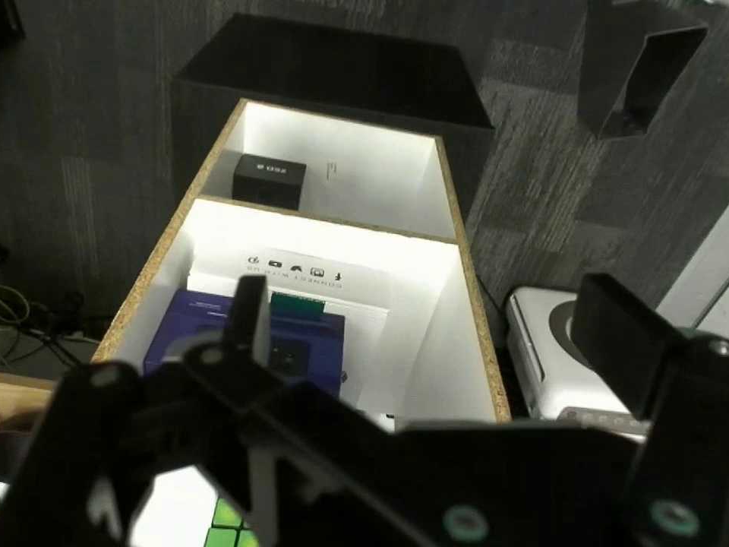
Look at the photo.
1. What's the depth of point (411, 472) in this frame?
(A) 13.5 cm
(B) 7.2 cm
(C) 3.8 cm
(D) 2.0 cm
(B)
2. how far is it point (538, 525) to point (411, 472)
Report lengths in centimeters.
1.9 cm
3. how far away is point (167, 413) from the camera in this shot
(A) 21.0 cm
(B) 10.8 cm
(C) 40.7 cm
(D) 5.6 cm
(B)
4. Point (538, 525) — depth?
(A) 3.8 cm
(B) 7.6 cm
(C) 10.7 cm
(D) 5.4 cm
(B)
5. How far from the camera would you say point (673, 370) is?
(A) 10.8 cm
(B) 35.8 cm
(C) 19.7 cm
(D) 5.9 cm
(A)
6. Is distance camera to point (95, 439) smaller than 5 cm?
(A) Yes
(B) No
(B)
